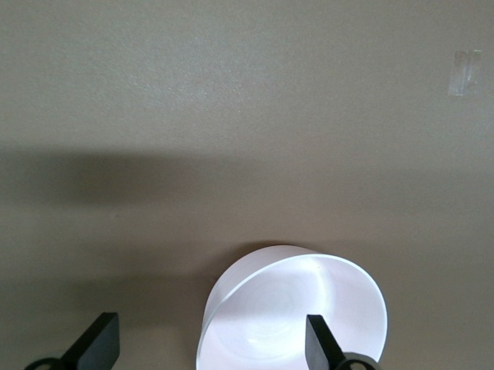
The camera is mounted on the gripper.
<question>teleop check: sideways distance from claw to the white bowl at (250, 353)?
(1) right: 1 inch
(2) left: 1 inch</question>
<answer>1</answer>
<question>My hand camera: how far up or down to the white bowl at (250, 353) from my aim?
(1) up: 2 inches
(2) down: 2 inches</question>
<answer>2</answer>
